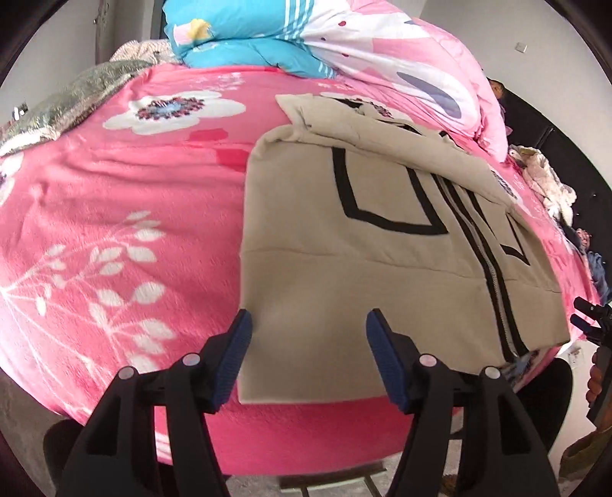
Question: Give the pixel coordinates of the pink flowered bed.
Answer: 115,214

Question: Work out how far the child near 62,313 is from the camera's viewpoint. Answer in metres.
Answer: I can't spot any child.

